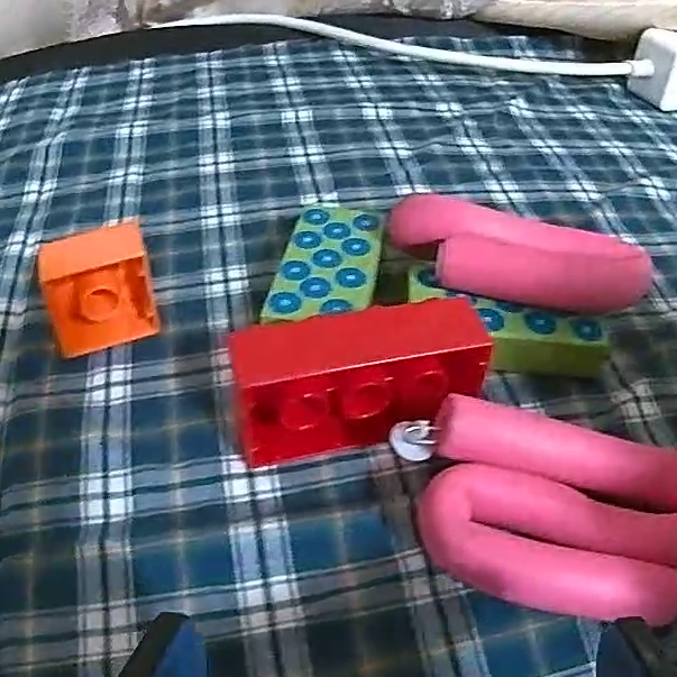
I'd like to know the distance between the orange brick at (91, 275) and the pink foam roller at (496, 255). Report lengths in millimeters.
117 mm

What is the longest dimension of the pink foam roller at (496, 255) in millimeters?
84 mm

